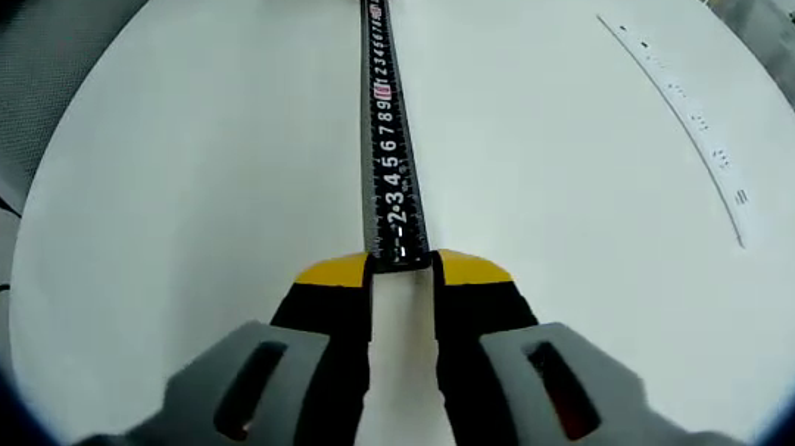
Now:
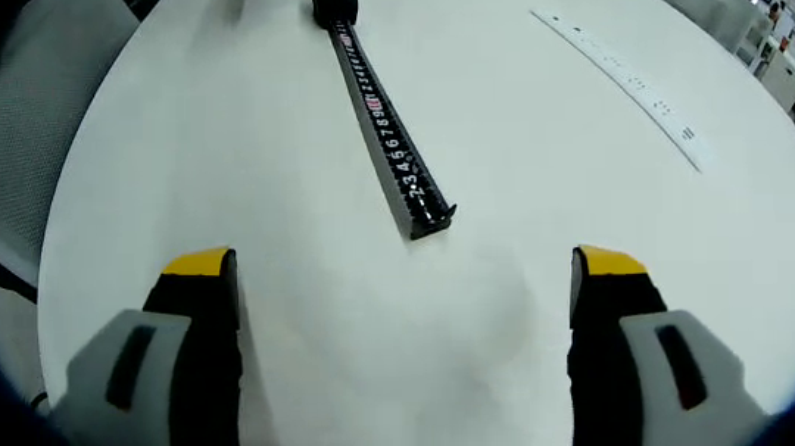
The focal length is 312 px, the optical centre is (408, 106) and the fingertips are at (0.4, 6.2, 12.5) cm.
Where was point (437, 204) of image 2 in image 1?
[417, 240]
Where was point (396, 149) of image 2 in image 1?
[391, 154]
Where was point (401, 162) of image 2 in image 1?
[390, 173]
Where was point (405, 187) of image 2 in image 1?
[385, 207]
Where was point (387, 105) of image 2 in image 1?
[398, 96]
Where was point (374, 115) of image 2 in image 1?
[378, 106]
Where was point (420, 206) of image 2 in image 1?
[395, 238]
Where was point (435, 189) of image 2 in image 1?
[420, 218]
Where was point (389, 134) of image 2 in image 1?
[388, 133]
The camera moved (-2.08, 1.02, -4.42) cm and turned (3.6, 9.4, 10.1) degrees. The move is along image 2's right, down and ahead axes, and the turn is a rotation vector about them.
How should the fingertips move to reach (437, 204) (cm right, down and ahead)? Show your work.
In image 1: (417, 240)
Lens distortion: small
Without the rotation = (417, 240) rotated by (-3.6, -9.4, -10.1) degrees = (391, 265)
Parallax in y = 265 - 204 = 61 px
Pixels from centre = 265 - 106 = 159 px
Depth = (focal length * move down - pixels from centre * move ahead) / parallax = (312 * 1.02 - 159 * (-4.42)) / 61 = (318.24 - (-702.78)) / 61 = 1021.02 / 61 = 16.7 cm
Right of the camera ≈ 1.6 cm
Down from the camera ≈ 5.5 cm
Offset = (right, down, depth) - fingertips = (1.6, 5.5, 16.7) - (0.4, 6.2, 12.5) = (1.2, -0.7, 4.2) cm
Between the fingers? no
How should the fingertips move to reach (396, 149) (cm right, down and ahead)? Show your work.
In image 1: (391, 154)
Lens distortion: small
Without the rotation = (391, 154) rotated by (-3.6, -9.4, -10.1) degrees = (349, 182)
Parallax in x = 349 - 396 = -47 px
Pixels from centre = 349 - 408 = -59 px
Depth = (focal length * move right - pixels from centre * move ahead) / parallax = (312 * (-2.08) - (-59) * (-4.42)) / (-47) = (-648.96 - 260.78) / (-47) = -909.74 / (-47) = 19.4 cm
Right of the camera = (x - centre x) * depth / focal length = (396 - 408) * 19.4 / 312 = -0.7 cm
Down from the camera = (y - centre y) * depth / focal length = (149 - 106) * 19.4 / 312 = 2.7 cm
Offset = (right, down, depth) - fingertips = (-0.7, 2.7, 19.4) - (0.4, 6.2, 12.5) = (-1.1, -3.5, 6.9) cm
Between the fingers? no
